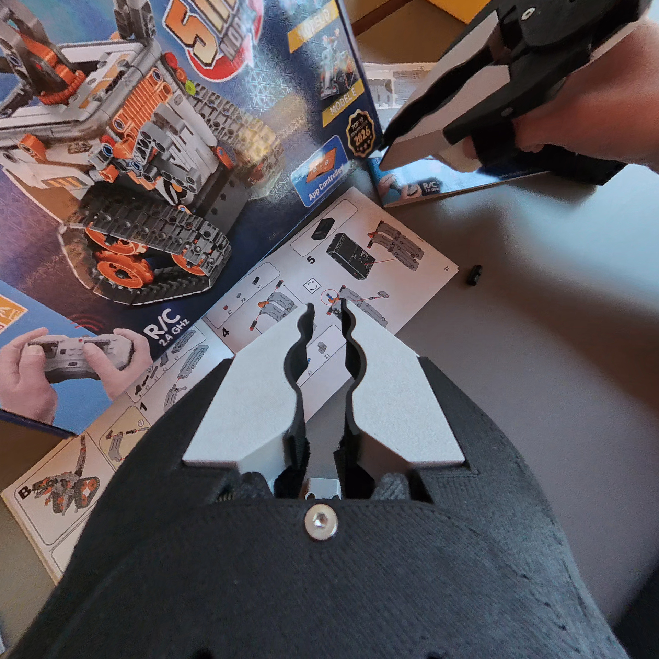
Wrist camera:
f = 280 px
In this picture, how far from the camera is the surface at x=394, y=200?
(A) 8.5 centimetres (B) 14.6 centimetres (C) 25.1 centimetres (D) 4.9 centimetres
C
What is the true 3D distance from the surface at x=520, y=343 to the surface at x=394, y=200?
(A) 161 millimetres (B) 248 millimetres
A
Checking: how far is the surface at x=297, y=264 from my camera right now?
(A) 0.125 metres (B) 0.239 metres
B
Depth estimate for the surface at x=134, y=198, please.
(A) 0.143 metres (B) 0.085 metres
A
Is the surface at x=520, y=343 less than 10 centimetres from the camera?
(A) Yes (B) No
B
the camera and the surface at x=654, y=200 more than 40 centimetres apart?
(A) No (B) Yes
A
